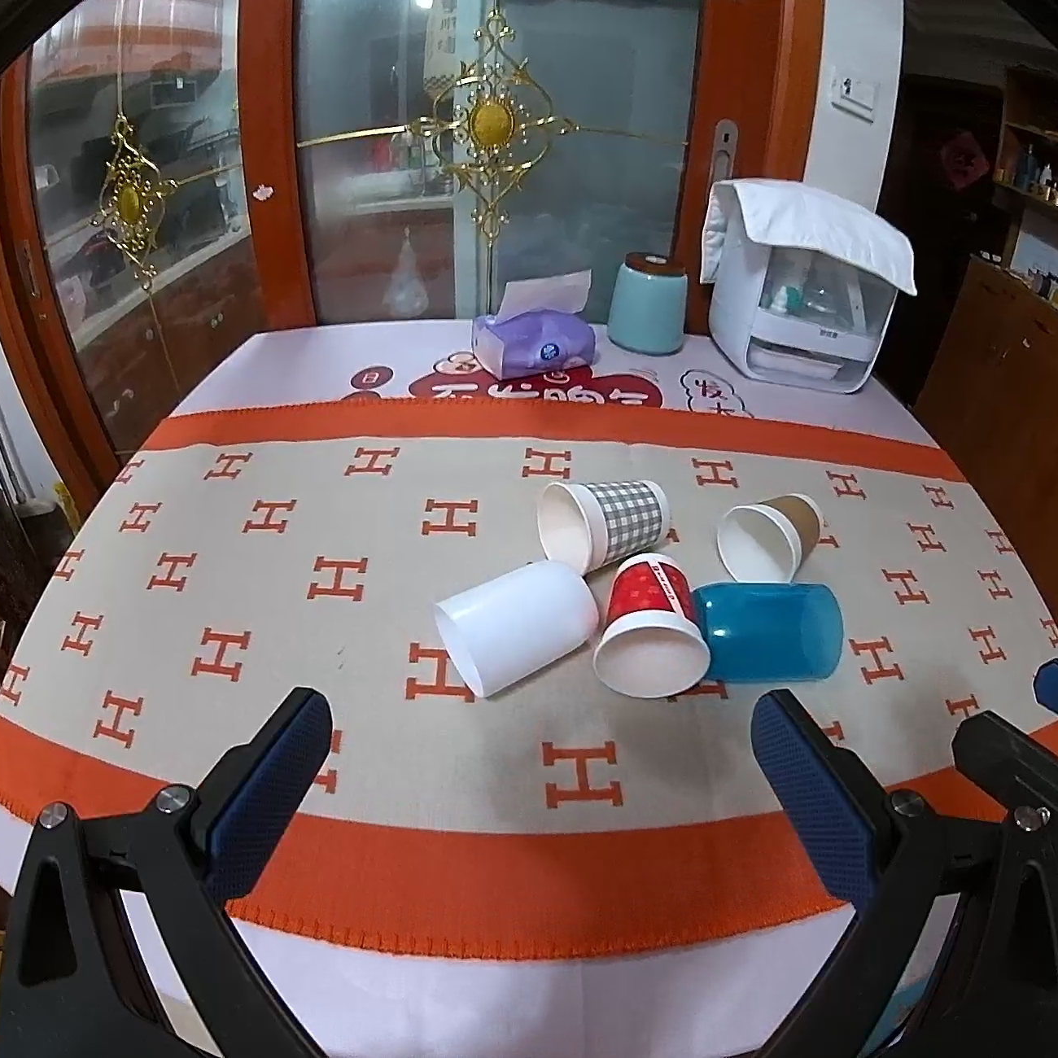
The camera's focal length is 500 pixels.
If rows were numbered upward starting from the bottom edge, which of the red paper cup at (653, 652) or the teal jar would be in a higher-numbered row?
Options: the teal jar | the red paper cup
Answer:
the teal jar
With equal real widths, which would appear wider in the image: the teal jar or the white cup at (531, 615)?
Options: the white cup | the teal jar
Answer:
the white cup
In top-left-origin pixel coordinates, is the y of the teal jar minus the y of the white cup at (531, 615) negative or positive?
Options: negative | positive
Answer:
negative
